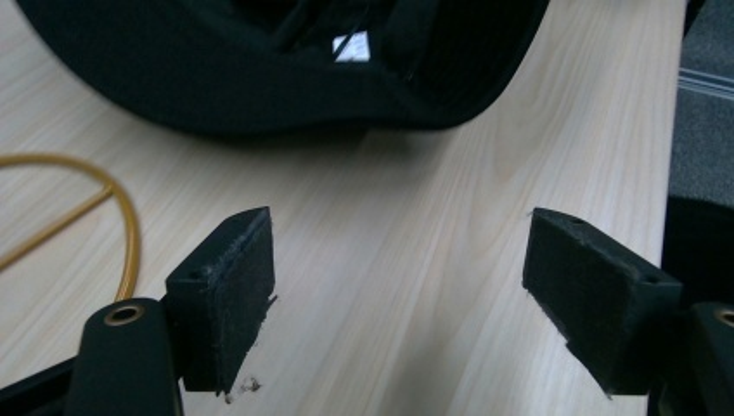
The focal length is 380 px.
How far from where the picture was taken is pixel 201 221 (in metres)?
0.176

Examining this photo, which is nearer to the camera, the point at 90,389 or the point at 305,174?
the point at 90,389

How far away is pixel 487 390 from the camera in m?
0.133

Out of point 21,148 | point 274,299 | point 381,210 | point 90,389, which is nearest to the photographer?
point 90,389

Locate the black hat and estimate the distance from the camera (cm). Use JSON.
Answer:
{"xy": [286, 78], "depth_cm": 20.4}

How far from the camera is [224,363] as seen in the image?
70mm

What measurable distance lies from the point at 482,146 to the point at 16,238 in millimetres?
228

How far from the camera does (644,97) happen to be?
201 millimetres

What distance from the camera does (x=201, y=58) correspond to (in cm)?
20.2

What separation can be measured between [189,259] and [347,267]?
92 millimetres

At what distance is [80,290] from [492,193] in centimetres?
18.7

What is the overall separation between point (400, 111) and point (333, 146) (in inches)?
1.98

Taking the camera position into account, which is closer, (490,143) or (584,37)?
(490,143)

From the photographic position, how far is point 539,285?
0.301ft

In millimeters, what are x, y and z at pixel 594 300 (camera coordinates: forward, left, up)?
(74, -45, -18)

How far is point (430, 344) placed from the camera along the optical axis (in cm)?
14.2

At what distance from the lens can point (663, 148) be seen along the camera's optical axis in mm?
184

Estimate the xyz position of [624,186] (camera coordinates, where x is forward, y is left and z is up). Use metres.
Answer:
(0.173, -0.119, 0.010)
